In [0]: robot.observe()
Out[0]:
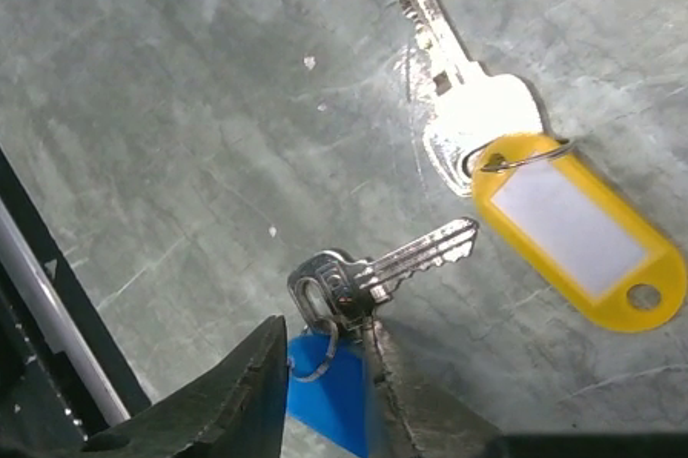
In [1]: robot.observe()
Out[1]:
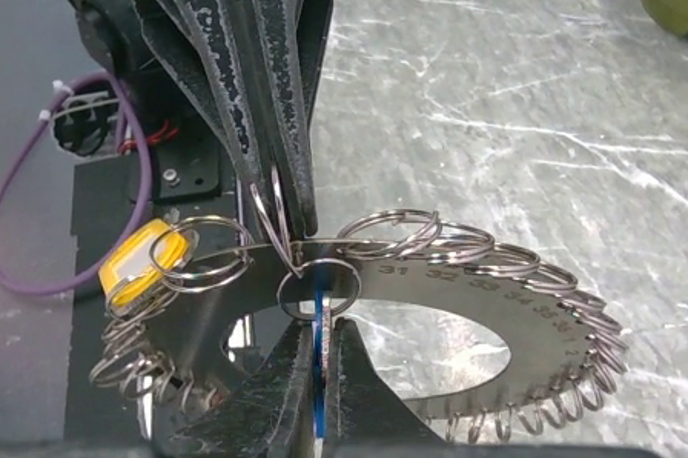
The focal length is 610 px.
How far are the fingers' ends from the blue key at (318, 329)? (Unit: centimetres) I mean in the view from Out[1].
approx. 1.6 centimetres
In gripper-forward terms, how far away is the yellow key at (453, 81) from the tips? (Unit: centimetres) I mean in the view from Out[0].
approx. 3.1 centimetres
